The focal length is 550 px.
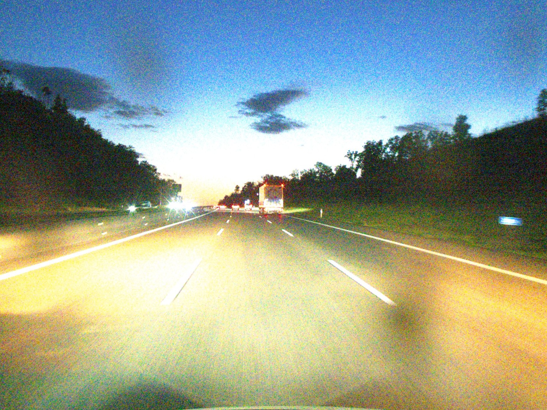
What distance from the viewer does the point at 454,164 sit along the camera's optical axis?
51.0m

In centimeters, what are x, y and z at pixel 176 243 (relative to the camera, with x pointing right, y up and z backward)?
(-334, -125, -1890)

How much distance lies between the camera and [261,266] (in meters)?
12.6

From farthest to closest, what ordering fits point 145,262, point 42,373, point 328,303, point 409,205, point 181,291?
point 409,205 > point 145,262 > point 181,291 > point 328,303 > point 42,373

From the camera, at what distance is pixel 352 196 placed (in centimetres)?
7566

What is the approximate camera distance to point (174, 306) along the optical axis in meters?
7.77

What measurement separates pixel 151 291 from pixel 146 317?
1980mm

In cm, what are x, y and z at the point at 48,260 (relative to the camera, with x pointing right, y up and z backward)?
(-555, -130, -1352)

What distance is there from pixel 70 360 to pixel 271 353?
6.22ft

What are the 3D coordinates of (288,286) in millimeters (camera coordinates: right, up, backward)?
(267, -1368, -9711)

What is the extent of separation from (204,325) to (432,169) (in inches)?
2122

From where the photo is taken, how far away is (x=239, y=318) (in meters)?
6.99

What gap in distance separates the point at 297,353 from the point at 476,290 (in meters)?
5.21

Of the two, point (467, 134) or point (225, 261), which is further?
point (467, 134)

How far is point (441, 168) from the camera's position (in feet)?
176

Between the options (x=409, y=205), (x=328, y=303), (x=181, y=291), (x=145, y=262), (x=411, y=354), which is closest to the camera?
(x=411, y=354)

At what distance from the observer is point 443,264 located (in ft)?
43.2

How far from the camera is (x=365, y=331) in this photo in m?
6.50

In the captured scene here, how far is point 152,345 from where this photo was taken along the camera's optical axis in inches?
225

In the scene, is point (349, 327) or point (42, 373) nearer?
point (42, 373)

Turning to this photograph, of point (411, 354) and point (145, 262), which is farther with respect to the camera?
point (145, 262)

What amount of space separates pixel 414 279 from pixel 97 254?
8742 millimetres

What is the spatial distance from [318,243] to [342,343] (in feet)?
43.9
